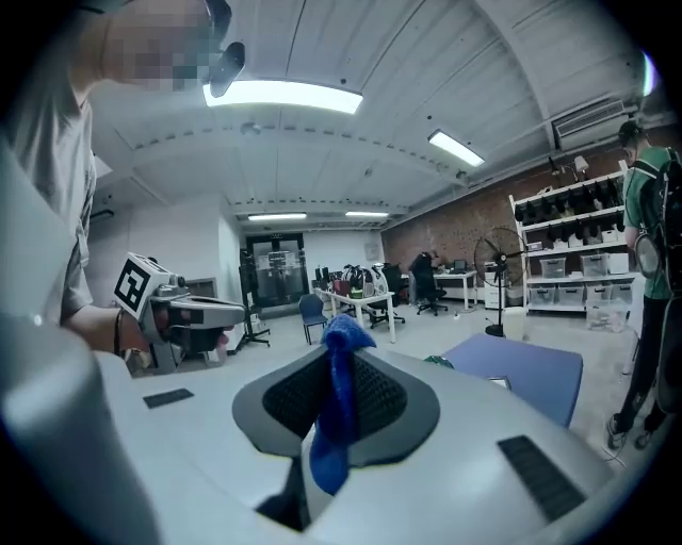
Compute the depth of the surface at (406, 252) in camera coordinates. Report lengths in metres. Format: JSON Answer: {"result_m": 5.23}
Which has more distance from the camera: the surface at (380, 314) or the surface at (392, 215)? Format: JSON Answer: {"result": "surface at (392, 215)"}
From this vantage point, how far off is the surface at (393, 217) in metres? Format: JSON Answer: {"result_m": 5.42}
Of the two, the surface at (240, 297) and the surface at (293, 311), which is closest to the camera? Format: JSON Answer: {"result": "surface at (240, 297)"}
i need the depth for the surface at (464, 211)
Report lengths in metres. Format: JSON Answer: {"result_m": 3.22}
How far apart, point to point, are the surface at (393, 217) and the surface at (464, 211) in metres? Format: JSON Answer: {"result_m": 2.49}
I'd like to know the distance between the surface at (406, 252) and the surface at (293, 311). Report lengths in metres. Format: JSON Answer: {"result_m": 4.24}
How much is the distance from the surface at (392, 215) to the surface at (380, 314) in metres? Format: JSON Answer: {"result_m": 3.61}
